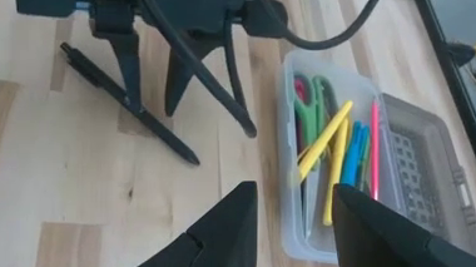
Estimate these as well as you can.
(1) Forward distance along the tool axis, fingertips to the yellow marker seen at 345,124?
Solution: approximately 317 millimeters
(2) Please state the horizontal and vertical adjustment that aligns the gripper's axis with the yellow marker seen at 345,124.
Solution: right 81 millimeters; down 95 millimeters
